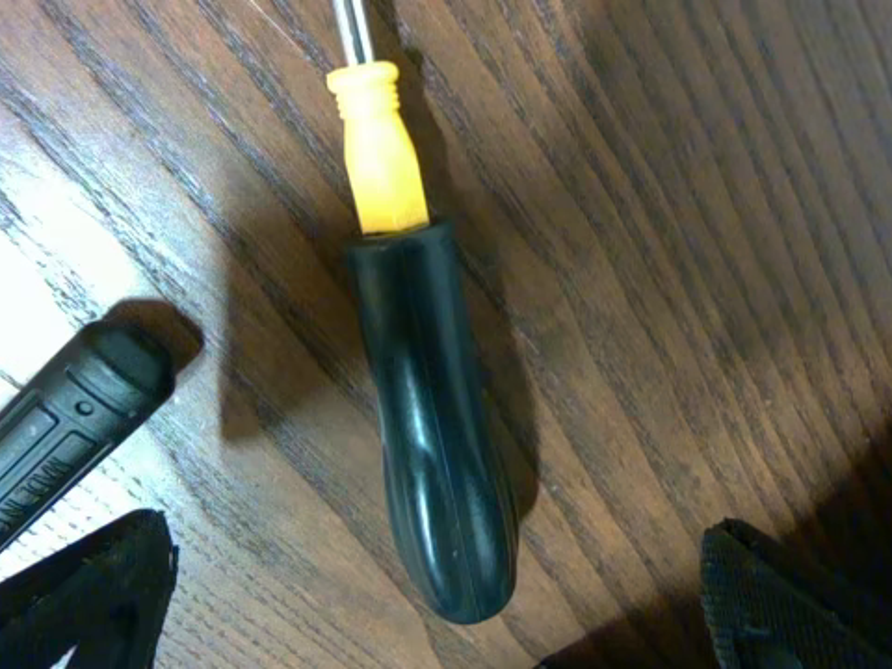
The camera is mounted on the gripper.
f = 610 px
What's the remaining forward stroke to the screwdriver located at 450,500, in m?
0.008 metres

